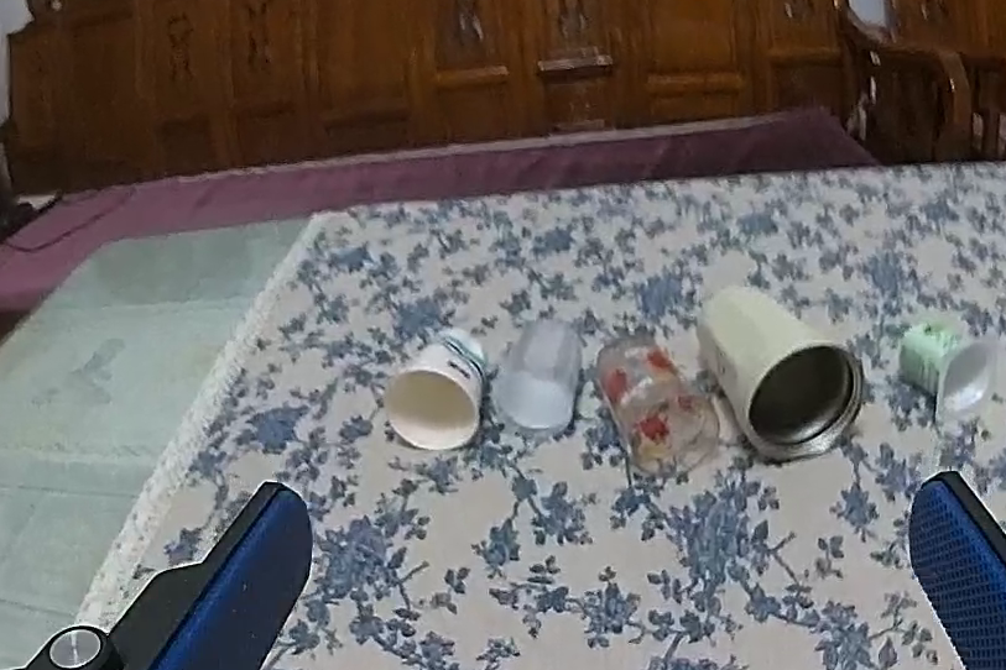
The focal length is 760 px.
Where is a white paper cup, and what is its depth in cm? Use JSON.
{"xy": [438, 394], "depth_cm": 53.6}
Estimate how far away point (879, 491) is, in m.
0.478
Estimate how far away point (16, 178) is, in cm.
159.2
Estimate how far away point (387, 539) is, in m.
0.467
